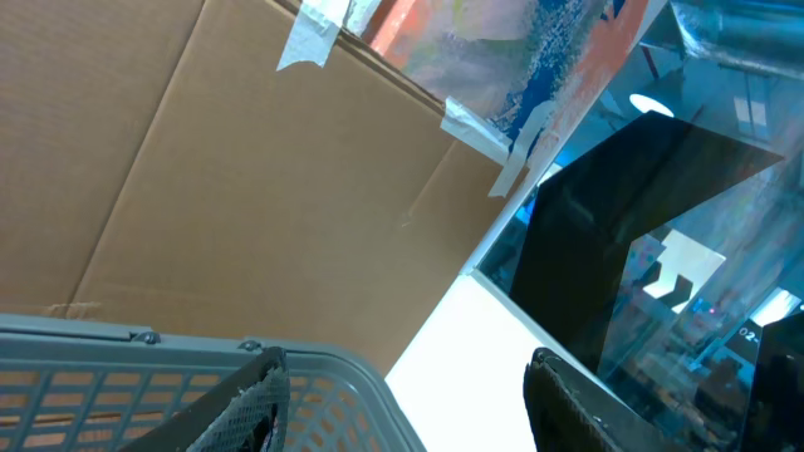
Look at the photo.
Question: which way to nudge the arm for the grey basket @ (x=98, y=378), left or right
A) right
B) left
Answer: B)

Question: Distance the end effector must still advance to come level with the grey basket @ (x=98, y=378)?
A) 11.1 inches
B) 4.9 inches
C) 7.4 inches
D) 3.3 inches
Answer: C)

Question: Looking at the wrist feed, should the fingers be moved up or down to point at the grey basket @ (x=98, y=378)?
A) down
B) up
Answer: A)

